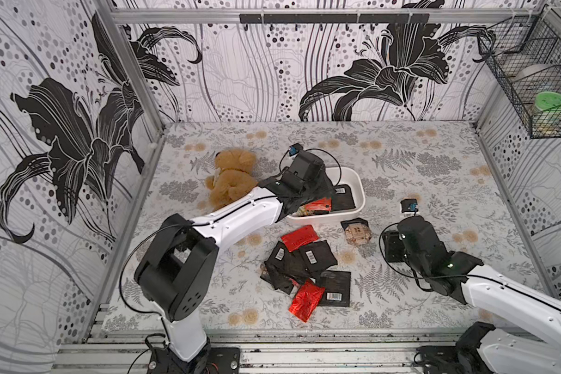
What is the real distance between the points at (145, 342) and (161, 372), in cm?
7.5
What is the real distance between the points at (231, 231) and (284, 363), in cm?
43.1
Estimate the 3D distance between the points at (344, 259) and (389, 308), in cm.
16.1
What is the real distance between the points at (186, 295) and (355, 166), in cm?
74.8
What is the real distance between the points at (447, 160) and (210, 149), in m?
0.808
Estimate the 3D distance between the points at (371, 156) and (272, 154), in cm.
33.4
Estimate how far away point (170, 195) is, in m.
1.053
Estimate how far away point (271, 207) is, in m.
0.609
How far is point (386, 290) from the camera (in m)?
0.862
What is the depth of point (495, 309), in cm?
54.8
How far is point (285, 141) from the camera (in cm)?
119.3
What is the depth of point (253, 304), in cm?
84.4
